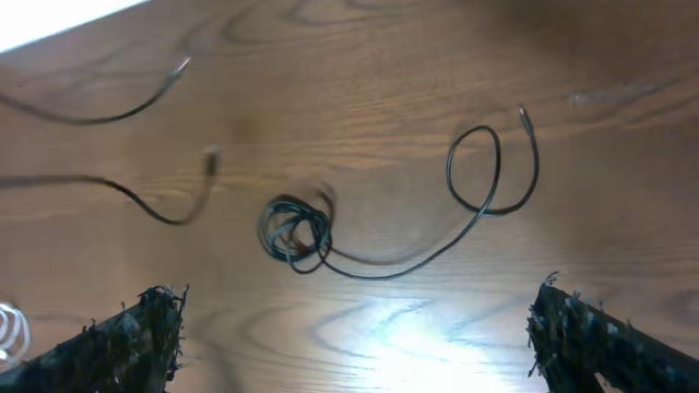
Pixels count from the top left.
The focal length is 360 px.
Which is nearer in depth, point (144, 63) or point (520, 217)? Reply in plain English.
Point (520, 217) sits closer.
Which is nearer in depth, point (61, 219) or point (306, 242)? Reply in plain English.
Point (306, 242) sits closer.
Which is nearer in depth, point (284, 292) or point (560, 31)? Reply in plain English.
Point (560, 31) sits closer.
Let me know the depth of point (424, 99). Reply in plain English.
It's about 465mm away.
